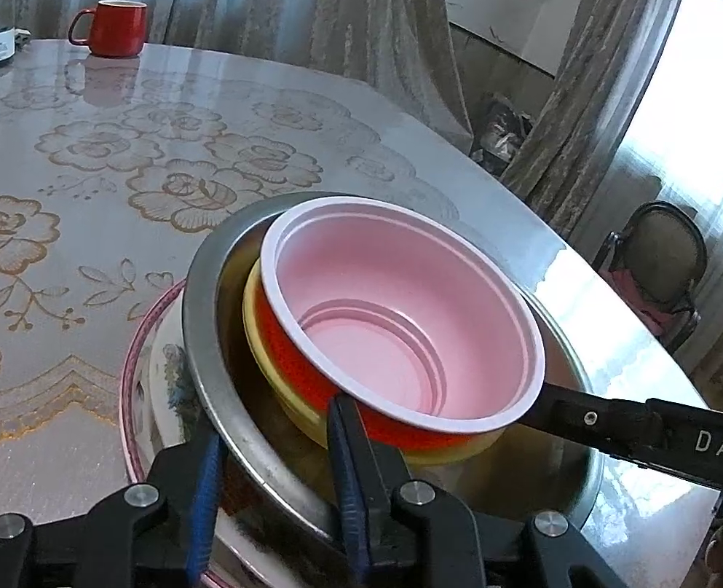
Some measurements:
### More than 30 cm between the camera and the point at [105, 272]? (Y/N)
N

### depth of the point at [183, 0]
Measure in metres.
About 1.40 m from the camera.

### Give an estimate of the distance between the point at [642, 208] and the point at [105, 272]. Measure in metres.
That's roughly 2.23 m.

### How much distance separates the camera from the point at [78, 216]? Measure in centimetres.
The point at [78, 216] sits about 24 cm away.

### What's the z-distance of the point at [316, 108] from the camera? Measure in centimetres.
61 cm.

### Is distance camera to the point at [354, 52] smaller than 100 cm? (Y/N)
N

